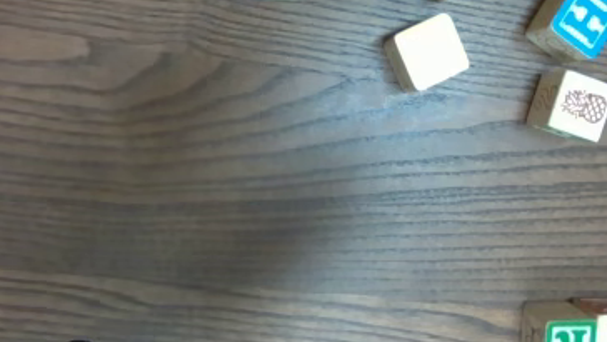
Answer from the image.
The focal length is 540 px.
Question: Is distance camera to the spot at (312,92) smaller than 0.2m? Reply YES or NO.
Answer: NO

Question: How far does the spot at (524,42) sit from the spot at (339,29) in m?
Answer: roughly 0.104m

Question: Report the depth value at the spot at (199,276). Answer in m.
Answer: roughly 0.302m

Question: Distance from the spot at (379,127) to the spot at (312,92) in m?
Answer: roughly 0.041m

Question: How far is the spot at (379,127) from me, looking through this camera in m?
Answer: roughly 0.295m

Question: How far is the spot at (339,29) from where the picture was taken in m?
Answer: roughly 0.289m

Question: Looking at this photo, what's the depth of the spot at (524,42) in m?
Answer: roughly 0.292m

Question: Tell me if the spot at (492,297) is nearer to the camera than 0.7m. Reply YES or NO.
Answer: YES

